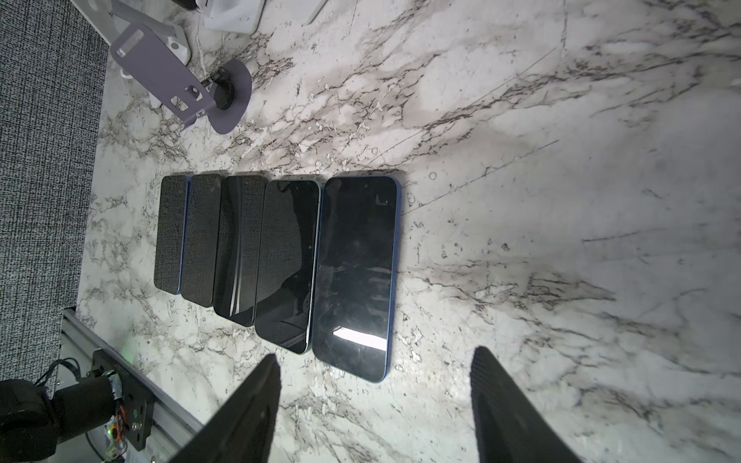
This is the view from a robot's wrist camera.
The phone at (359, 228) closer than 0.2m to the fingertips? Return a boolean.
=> true
